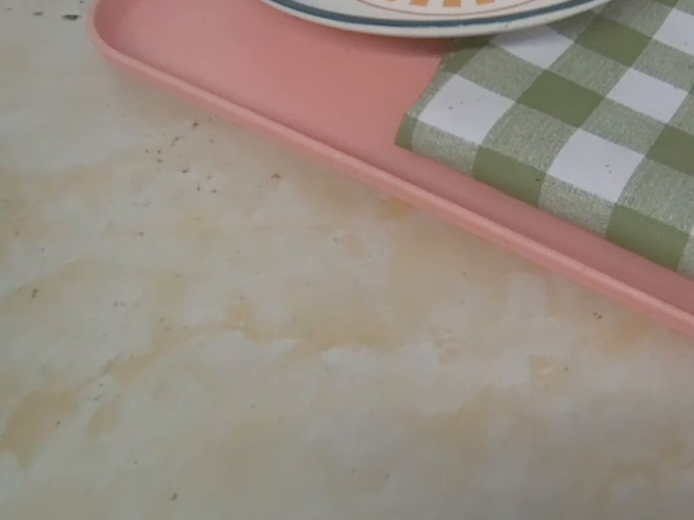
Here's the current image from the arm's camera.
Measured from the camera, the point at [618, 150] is 0.22 m away.
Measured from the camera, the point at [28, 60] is 0.31 m away.
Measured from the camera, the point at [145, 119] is 0.28 m away.
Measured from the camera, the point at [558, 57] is 0.25 m away.
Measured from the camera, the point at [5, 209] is 0.26 m away.
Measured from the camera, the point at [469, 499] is 0.18 m away.
